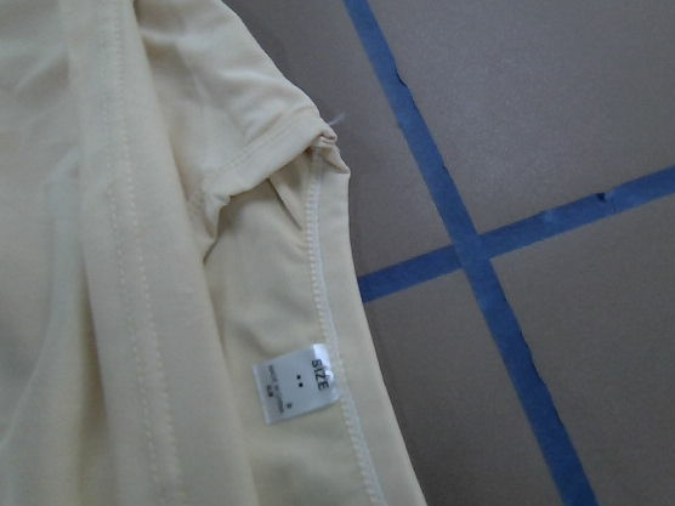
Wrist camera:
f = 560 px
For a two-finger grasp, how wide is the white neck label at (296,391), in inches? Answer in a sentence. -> A gripper closing on the white neck label at (296,391) needs an opening of about 1.0 inches.
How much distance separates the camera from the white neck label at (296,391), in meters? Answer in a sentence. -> The z-distance from the camera to the white neck label at (296,391) is 0.182 meters.
